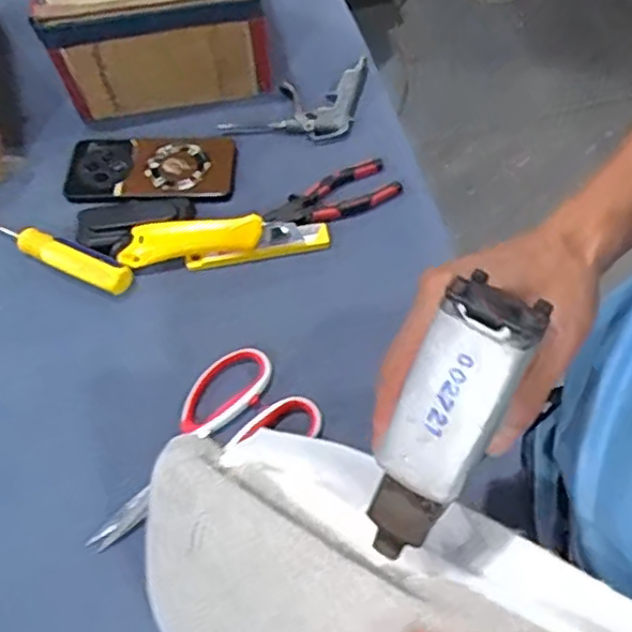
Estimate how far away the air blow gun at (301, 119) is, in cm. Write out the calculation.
Opposite edges: (217, 126), (366, 79)
Physical size parallel to the image plane: about 16.9 cm
Size in pixels = sqrt((366 - 217)^2 + (126 - 79)^2) = 156 px
Focal length: about 690 px
Distance = focal length * physical size / size in pixels = 690 * 16.9 / 156 = 74.7 cm
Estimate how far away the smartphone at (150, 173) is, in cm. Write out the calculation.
Opposite edges: (67, 170), (236, 169)
Physical size parallel to the image plane: about 17.1 cm
Size in pixels = sqrt((236 - 67)^2 + (170 - 169)^2) = 169 px
Distance = focal length * physical size / size in pixels = 690 * 17.1 / 169 = 69.8 cm
